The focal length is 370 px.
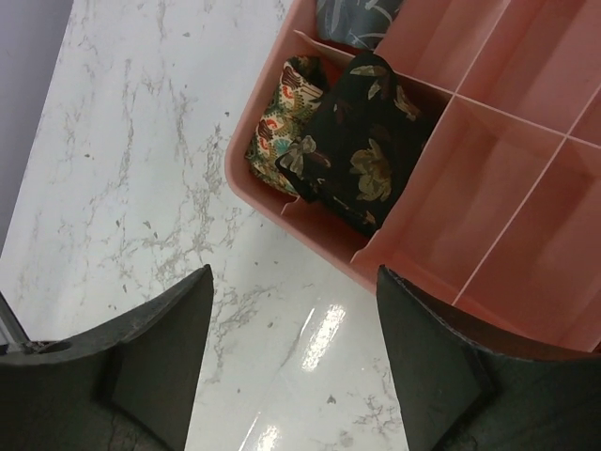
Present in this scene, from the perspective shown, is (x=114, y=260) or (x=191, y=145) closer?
(x=191, y=145)

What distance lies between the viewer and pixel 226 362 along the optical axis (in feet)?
1.223

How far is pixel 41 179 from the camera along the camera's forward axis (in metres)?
0.594

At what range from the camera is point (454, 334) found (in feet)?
0.265

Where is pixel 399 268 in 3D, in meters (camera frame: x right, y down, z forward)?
(0.075, 0.031, 0.274)

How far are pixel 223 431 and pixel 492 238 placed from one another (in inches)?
12.41

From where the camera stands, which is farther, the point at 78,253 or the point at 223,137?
the point at 78,253

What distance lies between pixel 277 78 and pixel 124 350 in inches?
8.85

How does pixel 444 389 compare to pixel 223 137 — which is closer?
pixel 444 389

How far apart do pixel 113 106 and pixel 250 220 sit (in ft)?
0.949

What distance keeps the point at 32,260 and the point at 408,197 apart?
63.4cm

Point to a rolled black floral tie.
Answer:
(361, 155)

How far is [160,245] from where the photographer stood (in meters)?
0.433

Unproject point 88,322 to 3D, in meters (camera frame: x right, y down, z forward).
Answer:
(-0.294, 0.135, 0.509)

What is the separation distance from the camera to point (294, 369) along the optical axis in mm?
330

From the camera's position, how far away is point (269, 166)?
10.21 inches

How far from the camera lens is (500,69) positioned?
0.794ft

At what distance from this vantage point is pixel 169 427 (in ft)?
0.322
